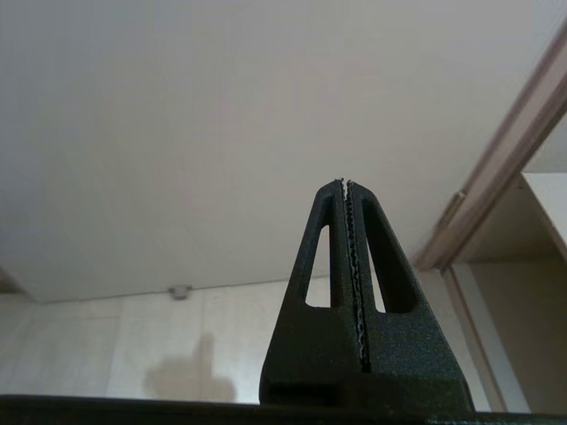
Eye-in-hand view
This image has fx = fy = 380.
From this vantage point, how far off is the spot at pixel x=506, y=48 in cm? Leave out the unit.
49.3
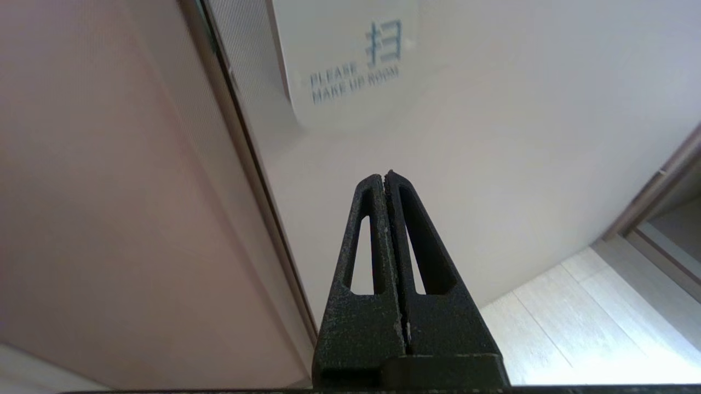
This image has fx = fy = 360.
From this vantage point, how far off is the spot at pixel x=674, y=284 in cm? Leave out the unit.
104.2
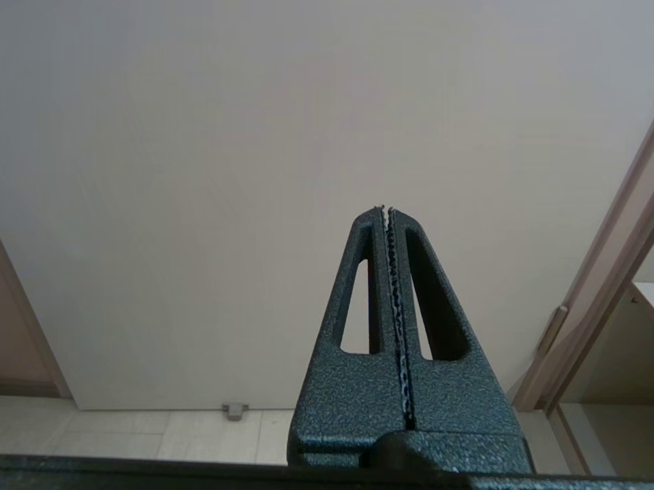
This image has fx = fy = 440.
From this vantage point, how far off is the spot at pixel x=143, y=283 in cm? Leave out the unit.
73.5
